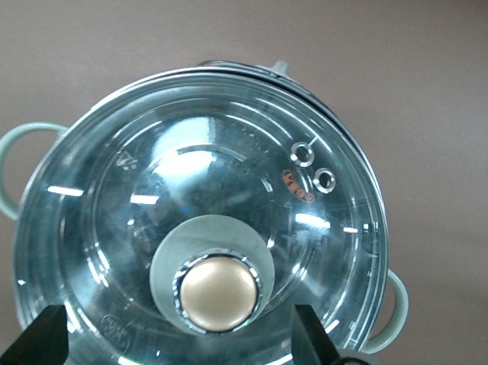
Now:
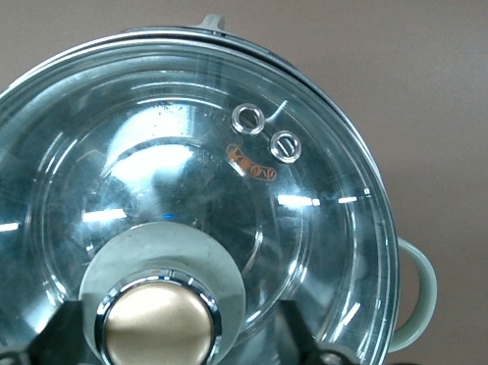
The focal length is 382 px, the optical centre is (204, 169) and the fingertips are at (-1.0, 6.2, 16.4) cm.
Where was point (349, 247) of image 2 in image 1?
[347, 265]
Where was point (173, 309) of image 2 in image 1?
[232, 278]
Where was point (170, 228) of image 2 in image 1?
[232, 221]
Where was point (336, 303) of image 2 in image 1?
[328, 304]
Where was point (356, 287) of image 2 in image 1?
[347, 298]
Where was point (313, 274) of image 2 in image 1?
[312, 277]
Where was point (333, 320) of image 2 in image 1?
[324, 317]
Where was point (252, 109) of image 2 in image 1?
[307, 147]
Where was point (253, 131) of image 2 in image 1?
[304, 164]
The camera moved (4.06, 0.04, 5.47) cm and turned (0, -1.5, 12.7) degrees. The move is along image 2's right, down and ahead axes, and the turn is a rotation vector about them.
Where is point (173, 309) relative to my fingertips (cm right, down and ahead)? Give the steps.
Match in image 1: (232, 278)
Lens distortion: small
Without the rotation = (232, 278) rotated by (0, 1.5, -12.7) degrees = (265, 268)
Parallax in x = 265 - 173 = 92 px
Pixels from centre = 265 - 204 = 61 px
Depth = (focal length * move right - pixels from centre * move ahead) / parallax = (382 * 4.06 - 61 * 5.47) / 92 = (1550.92 - 333.67) / 92 = 1217.25 / 92 = 13.2 cm
Right of the camera = (x - centre x) * depth / focal length = (173 - 204) * 13.2 / 382 = -1.1 cm
Down from the camera = (y - centre y) * depth / focal length = (309 - 169) * 13.2 / 382 = 4.8 cm
Offset = (right, down, depth) - fingertips = (-1.1, 4.8, 13.2) - (-1.0, 6.2, 16.4) = (-0.1, -1.4, -3.2) cm
Between the fingers? maybe
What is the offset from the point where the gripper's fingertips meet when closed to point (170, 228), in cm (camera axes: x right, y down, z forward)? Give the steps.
Match in image 1: (232, 221)
Lens distortion: small
Without the rotation = (232, 221) rotated by (0, 1.5, -12.7) degrees = (253, 213)
Parallax in x = 253 - 170 = 83 px
Pixels from centre = 253 - 204 = 49 px
Depth = (focal length * move right - pixels from centre * move ahead) / parallax = (382 * 4.06 - 49 * 5.47) / 83 = (1550.92 - 268.03) / 83 = 1282.89 / 83 = 15.5 cm
Right of the camera = (x - centre x) * depth / focal length = (170 - 204) * 15.5 / 382 = -1.4 cm
Down from the camera = (y - centre y) * depth / focal length = (228 - 169) * 15.5 / 382 = 2.4 cm
Offset = (right, down, depth) - fingertips = (-1.4, 2.4, 15.5) - (-1.0, 6.2, 16.4) = (-0.4, -3.8, -0.9) cm
Between the fingers? no
